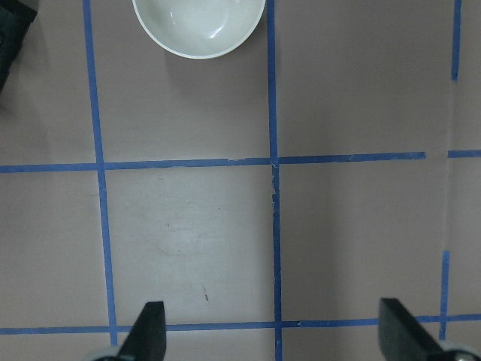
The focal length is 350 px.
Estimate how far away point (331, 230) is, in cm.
50.2
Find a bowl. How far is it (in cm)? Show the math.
Location: (196, 29)
Edges: (144, 29), (254, 29)
Size in pixels = 254 − 144 = 110 px
Physical size ≈ 13.1 cm
Distance = focal length × physical size ÷ size in pixels = 350 × 13.1 ÷ 110 = 41.7 cm
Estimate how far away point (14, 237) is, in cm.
50.6
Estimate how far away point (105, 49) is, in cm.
45.8
